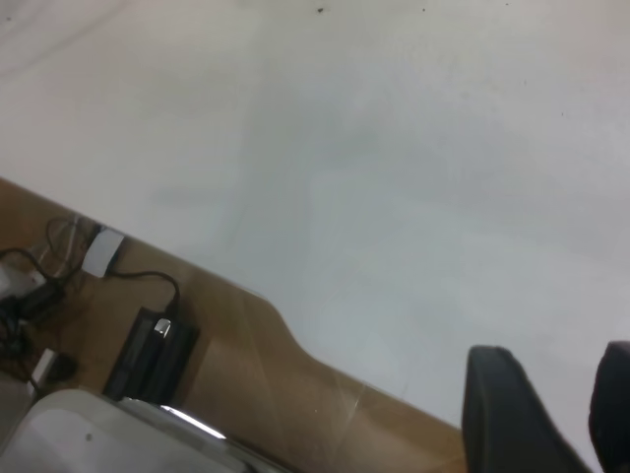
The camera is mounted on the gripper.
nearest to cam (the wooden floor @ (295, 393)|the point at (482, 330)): The point at (482, 330)
